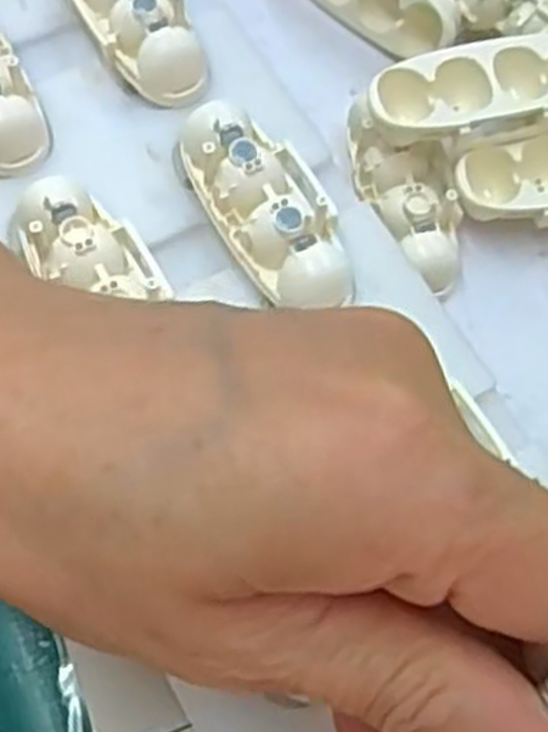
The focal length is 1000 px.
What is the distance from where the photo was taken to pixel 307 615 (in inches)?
5.53

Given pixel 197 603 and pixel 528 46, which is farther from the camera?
pixel 528 46

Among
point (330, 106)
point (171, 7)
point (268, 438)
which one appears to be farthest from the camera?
point (330, 106)

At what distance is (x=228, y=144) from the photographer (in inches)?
9.58

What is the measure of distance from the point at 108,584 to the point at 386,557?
0.125ft

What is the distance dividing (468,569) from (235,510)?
31 mm

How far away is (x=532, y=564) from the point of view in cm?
12.9

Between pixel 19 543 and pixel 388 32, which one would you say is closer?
pixel 19 543

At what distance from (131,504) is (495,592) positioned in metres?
0.049

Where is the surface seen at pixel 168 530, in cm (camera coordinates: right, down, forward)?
(-1.3, 2.1, 12.6)

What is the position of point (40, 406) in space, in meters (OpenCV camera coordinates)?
(-0.032, 0.006, 0.134)

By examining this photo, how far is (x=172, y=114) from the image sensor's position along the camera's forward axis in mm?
263

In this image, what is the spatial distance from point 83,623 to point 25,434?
0.030 meters

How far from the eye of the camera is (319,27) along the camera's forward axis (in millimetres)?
306

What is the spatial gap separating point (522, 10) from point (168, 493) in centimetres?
21.3

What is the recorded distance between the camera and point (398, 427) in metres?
0.125

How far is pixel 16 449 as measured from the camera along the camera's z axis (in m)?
0.133

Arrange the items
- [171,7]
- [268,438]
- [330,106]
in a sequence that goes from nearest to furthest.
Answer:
[268,438]
[171,7]
[330,106]

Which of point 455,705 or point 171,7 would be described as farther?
point 171,7

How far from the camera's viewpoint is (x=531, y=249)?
277 mm

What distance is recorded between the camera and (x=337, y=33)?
30.4cm

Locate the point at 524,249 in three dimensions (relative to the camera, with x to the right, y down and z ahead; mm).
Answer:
(69, -32, 278)

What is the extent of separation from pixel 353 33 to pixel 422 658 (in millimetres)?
215
